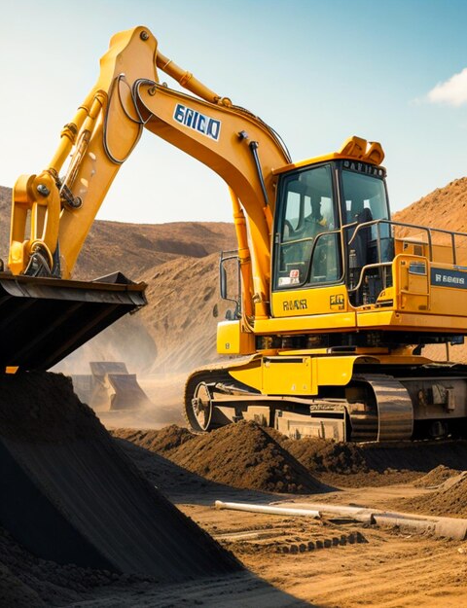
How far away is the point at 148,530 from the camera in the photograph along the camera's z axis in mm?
5848

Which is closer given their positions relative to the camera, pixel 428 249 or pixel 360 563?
pixel 360 563

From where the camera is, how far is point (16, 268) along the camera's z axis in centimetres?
808

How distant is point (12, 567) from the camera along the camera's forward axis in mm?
4793

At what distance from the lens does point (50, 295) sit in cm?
608

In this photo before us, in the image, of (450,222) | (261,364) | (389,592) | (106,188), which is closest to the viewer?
(389,592)

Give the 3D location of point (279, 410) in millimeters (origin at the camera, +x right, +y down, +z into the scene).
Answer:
(685, 1572, 12228)

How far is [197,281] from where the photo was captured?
4369cm

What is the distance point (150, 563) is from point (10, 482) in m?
1.08

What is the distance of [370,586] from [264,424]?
23.2ft

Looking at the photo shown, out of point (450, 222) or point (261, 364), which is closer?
point (261, 364)

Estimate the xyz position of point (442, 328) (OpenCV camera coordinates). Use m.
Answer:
(2.77, 0.32, 10.93)

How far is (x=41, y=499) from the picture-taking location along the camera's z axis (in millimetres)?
5445

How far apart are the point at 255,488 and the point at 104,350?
1161 inches

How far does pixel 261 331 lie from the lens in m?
12.0

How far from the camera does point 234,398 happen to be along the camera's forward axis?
1301cm

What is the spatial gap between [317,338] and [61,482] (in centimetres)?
625

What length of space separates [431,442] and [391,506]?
3.35 meters

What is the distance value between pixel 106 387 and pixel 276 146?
10484mm

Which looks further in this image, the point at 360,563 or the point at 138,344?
the point at 138,344

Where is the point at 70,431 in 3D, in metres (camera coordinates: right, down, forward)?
(-1.25, 0.98, 6.34)

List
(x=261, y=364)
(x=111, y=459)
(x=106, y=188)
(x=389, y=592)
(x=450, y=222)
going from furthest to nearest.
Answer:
(x=450, y=222)
(x=261, y=364)
(x=106, y=188)
(x=111, y=459)
(x=389, y=592)

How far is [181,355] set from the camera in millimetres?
38156
